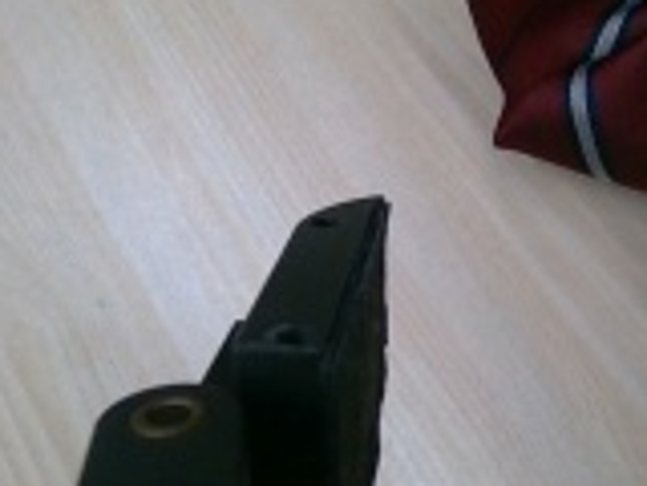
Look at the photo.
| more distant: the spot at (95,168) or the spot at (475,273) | the spot at (95,168) |
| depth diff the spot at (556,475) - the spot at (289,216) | -2.9 cm |
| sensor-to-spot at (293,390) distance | 7.3 cm |
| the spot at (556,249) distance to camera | 19.8 cm |
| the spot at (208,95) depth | 23.3 cm |
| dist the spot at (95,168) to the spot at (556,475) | 14.0 cm |
